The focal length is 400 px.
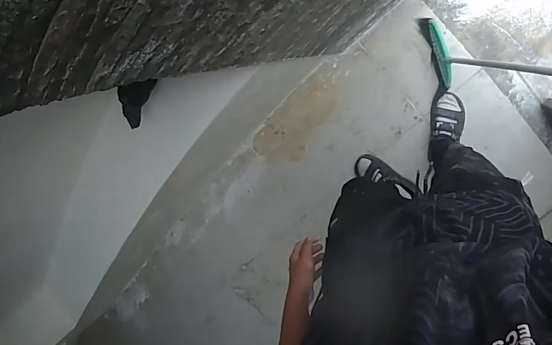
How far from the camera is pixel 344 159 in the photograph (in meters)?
1.38

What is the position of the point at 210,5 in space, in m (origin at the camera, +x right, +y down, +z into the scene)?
(-0.088, -0.189, 0.439)

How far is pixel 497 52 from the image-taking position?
45.05 inches

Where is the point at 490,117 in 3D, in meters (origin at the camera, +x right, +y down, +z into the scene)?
(0.716, -0.184, 1.195)

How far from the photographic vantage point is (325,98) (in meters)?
1.34

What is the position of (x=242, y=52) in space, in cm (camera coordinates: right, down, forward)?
(-6.4, -19.8, 65.5)

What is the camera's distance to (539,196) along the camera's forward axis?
3.904 feet

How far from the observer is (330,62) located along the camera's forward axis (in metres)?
1.32

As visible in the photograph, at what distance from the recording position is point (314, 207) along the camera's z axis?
1.47 metres

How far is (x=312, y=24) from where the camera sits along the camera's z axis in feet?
2.62

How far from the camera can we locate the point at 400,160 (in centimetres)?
135.2

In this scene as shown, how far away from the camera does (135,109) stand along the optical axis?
89.4 centimetres
